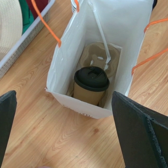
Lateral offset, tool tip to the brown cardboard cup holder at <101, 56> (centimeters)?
Right 10.2 cm.
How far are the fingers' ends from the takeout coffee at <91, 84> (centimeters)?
25.1 cm.
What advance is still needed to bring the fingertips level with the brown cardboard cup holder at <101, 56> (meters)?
0.266 m.
